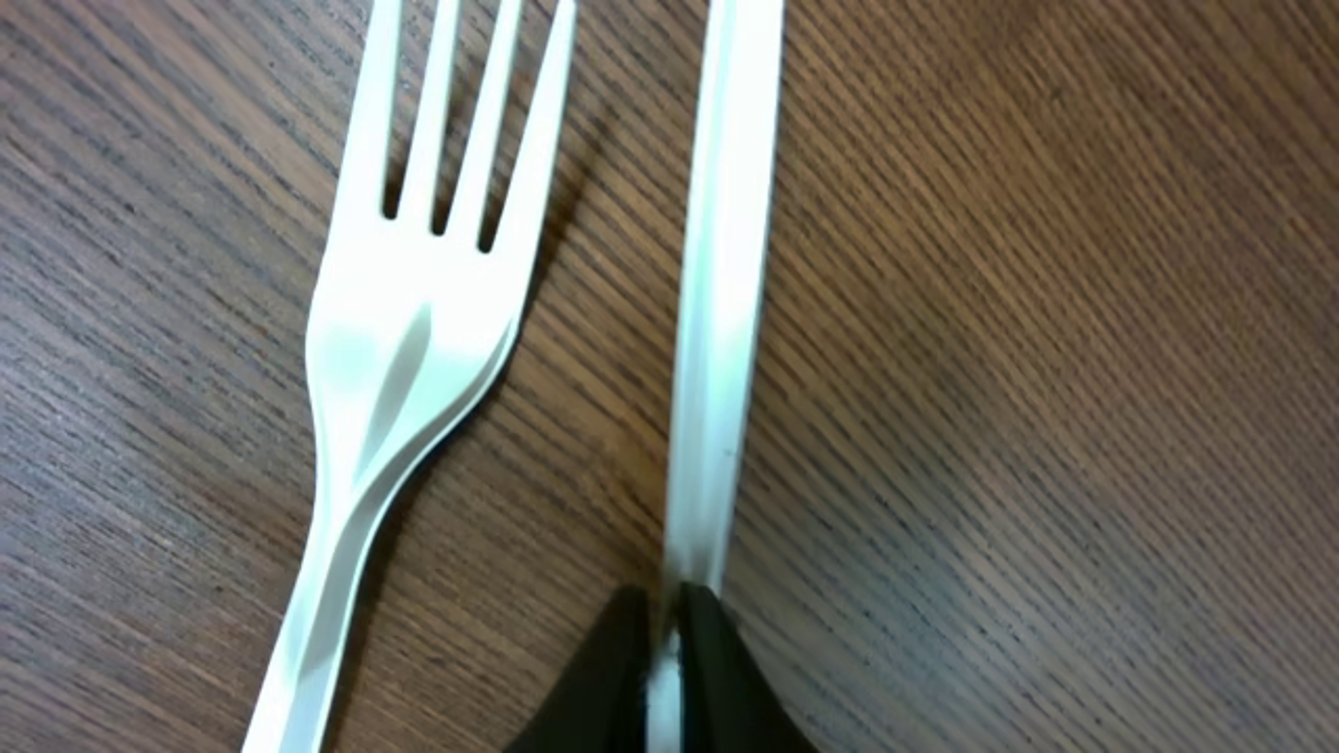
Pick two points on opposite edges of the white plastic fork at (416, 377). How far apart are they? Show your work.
True size ≈ 2.4 cm
Edges: (305, 355), (484, 391)
Apparent size = √((484 - 305)² + (391 - 355)²) = 183 px
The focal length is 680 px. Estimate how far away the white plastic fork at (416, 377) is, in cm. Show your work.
Distance = focal length · true size / apparent size = 680 · 2.4 / 183 = 8.9 cm
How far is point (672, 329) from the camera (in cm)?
10.0
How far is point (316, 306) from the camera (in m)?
0.09
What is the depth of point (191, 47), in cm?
8.6
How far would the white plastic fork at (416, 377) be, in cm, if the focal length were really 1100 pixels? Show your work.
Distance = focal length · true size / apparent size = 1100 · 2.4 / 183 = 14.4 cm
